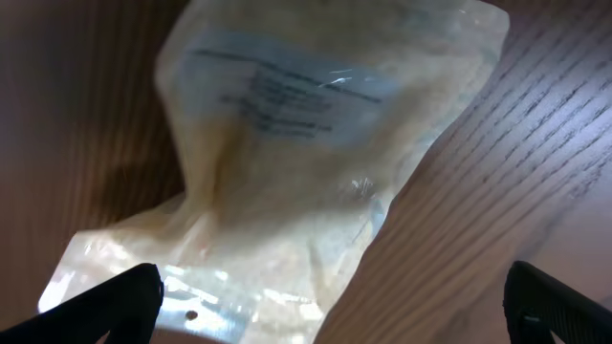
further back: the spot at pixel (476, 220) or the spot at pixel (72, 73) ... the spot at pixel (72, 73)
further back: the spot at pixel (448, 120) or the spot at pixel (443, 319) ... the spot at pixel (443, 319)
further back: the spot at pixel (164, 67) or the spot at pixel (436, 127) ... the spot at pixel (164, 67)
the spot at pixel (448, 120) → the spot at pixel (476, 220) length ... 5.5 cm
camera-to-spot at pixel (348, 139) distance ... 15.8 cm
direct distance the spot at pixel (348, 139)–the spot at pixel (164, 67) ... 10.9 cm
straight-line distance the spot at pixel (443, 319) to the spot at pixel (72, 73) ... 28.6 cm
